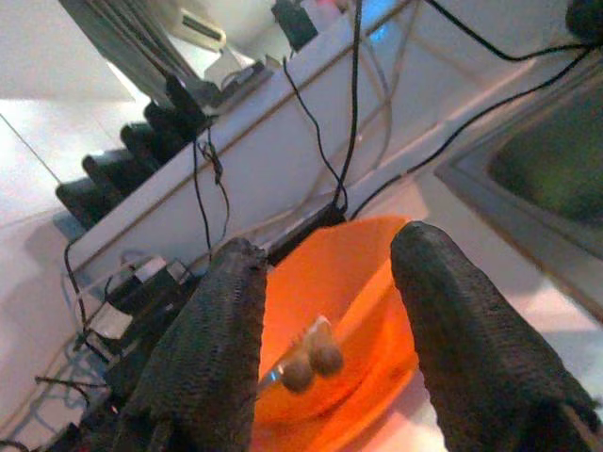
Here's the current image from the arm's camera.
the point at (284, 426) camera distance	8.4 inches
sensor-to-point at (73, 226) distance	30.4 inches
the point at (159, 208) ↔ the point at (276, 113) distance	10.3 inches
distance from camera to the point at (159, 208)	25.2 inches
